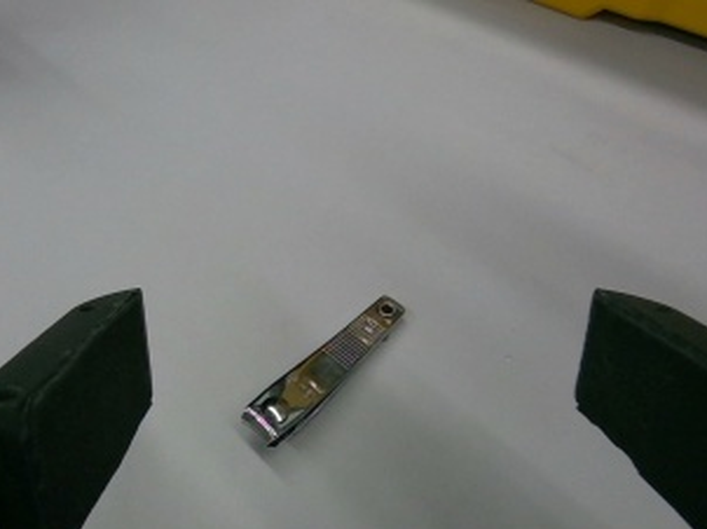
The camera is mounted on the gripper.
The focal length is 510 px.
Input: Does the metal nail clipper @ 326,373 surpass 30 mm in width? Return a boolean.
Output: False
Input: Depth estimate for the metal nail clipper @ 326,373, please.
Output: 14.2 cm or so.
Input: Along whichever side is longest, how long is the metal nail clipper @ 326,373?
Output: 5.5 cm or so.
